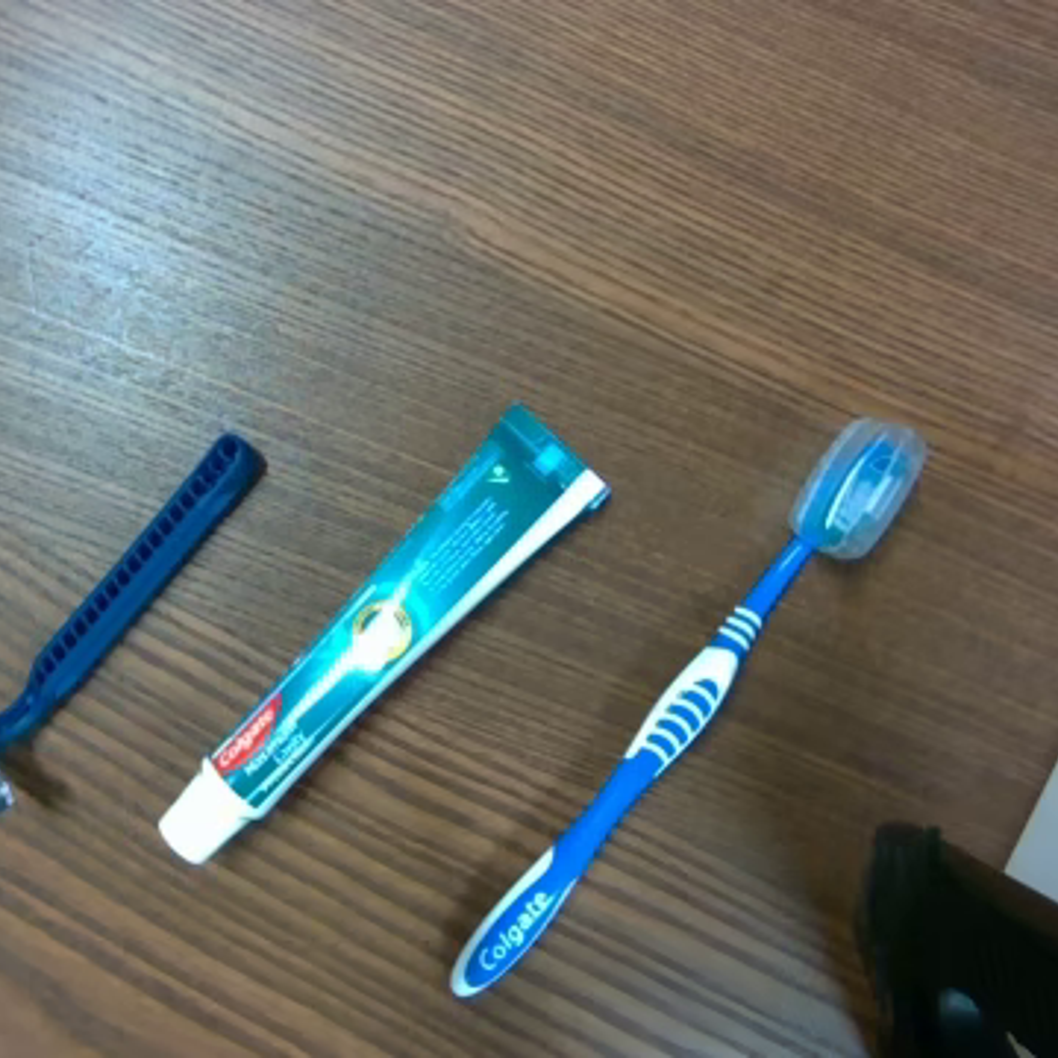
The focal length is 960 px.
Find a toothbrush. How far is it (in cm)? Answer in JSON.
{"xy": [865, 471], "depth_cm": 23.7}
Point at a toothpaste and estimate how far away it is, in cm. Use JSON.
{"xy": [527, 486], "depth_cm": 25.0}
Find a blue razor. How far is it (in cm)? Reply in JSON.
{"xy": [213, 489], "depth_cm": 25.0}
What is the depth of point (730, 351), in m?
0.26
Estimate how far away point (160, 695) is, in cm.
26.1
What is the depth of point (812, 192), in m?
0.26
